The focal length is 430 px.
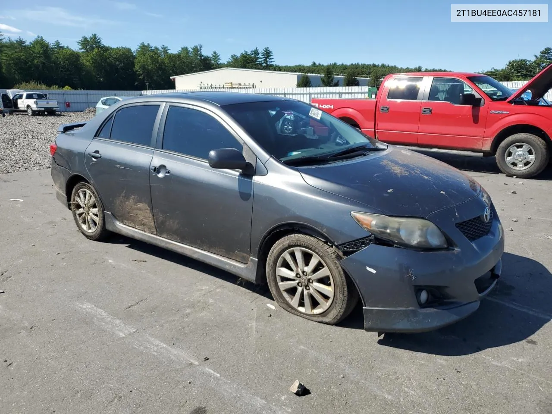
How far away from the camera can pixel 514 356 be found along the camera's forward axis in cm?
281

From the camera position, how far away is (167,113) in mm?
4180

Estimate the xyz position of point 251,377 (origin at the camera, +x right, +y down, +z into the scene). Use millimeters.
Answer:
(-152, 1059, 2689)

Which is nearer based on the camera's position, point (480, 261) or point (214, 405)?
point (214, 405)

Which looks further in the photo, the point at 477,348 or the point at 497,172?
the point at 497,172

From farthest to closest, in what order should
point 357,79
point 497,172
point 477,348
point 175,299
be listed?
1. point 357,79
2. point 497,172
3. point 175,299
4. point 477,348

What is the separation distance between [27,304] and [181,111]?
7.13 ft

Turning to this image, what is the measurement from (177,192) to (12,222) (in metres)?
3.51

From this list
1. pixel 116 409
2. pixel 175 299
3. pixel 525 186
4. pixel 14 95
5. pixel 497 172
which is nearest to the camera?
pixel 116 409

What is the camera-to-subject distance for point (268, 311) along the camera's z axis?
350 cm

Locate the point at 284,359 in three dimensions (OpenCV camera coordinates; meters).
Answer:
(0.06, 1.01, 2.85)

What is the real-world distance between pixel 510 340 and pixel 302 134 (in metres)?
2.31

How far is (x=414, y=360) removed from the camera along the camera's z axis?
2.81 metres

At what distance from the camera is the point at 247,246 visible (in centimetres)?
351

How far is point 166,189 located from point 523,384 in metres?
3.10

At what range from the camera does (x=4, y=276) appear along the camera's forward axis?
4.29 metres

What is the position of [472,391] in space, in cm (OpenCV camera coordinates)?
(114, 107, 250)

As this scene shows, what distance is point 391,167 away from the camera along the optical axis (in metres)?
3.53

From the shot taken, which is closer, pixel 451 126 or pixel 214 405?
pixel 214 405

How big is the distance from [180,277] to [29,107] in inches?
1424

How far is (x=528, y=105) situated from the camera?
27.1 ft

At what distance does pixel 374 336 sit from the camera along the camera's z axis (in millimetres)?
3109

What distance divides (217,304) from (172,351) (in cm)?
71
